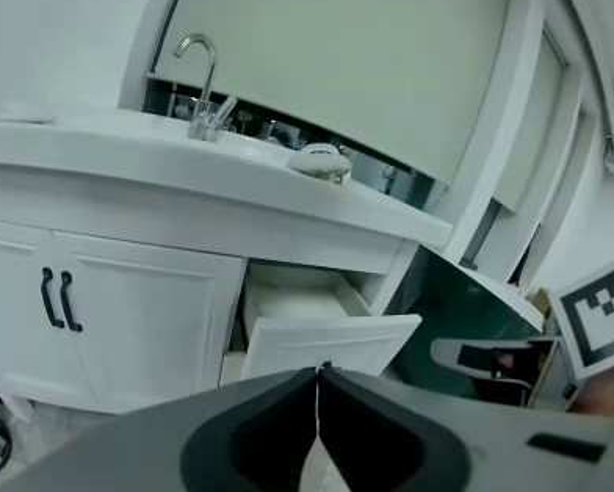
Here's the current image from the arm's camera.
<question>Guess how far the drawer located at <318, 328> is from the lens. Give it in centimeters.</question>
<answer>The drawer located at <318, 328> is at a depth of 30.0 cm.</answer>
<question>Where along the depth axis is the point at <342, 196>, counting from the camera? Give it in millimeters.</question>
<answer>From the lens, the point at <342, 196> is about 325 mm away.</answer>
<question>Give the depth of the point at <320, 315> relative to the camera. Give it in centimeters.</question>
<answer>In this image, the depth of the point at <320, 315> is roughly 48.5 cm.</answer>
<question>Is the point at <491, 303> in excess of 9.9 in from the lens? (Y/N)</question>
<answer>Y</answer>
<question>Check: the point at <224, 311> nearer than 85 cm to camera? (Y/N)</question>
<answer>Y</answer>
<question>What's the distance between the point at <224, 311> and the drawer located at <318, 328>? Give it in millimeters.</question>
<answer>The vector from the point at <224, 311> to the drawer located at <318, 328> has a length of 186 mm.</answer>
